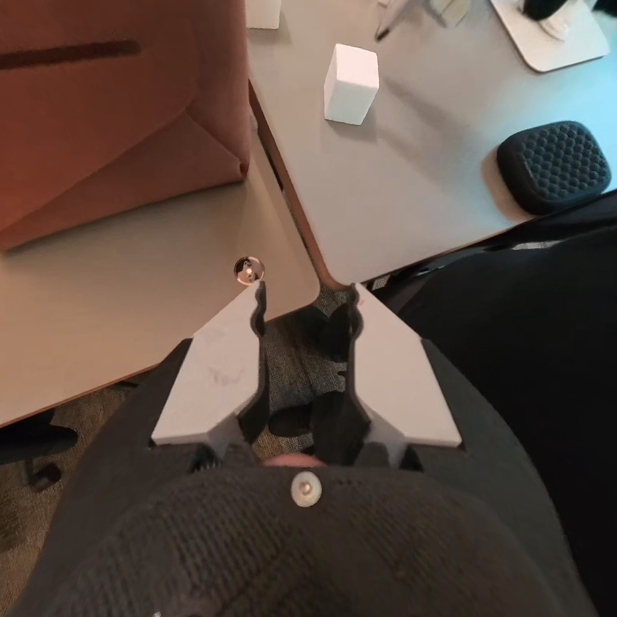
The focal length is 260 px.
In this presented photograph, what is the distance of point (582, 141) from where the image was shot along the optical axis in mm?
387

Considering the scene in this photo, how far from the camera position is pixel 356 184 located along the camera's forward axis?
31.6cm

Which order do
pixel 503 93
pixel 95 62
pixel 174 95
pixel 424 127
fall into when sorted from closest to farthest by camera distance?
pixel 95 62
pixel 174 95
pixel 424 127
pixel 503 93

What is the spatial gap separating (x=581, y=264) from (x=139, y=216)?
42.3 centimetres

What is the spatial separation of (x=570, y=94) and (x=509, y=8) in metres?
0.173

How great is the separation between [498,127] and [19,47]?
1.683ft

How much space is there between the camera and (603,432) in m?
0.140

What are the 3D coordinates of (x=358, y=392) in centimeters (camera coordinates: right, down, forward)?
(1.4, 2.4, 7.3)

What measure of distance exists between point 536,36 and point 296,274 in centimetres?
58.2

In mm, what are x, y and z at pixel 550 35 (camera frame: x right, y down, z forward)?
(412, -464, 440)

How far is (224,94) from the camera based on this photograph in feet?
0.660

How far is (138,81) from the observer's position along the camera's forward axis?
0.451 ft

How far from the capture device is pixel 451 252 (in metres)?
0.337

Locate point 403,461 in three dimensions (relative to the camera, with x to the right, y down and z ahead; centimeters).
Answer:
(2.4, 3.8, 6.5)

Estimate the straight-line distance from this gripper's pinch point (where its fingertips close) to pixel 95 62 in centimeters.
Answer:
14.8

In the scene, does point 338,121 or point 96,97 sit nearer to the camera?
point 96,97

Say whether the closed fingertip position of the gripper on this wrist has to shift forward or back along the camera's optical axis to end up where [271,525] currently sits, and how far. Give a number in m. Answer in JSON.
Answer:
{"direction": "back", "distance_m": 0.107}

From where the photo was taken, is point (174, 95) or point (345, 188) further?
point (345, 188)

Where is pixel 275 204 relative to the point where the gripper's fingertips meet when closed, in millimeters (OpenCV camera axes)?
(-41, -117, 177)

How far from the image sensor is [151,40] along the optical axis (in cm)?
12.3

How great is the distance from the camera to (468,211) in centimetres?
34.5

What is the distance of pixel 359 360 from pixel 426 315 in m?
0.250

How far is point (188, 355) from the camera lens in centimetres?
8.6

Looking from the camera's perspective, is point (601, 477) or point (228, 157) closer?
point (601, 477)

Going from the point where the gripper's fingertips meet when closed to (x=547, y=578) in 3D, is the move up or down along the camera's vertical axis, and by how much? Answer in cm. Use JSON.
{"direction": "down", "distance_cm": 5.9}

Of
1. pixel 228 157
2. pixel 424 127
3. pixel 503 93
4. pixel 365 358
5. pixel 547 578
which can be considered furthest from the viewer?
pixel 503 93

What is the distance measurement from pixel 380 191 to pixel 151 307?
0.300 m
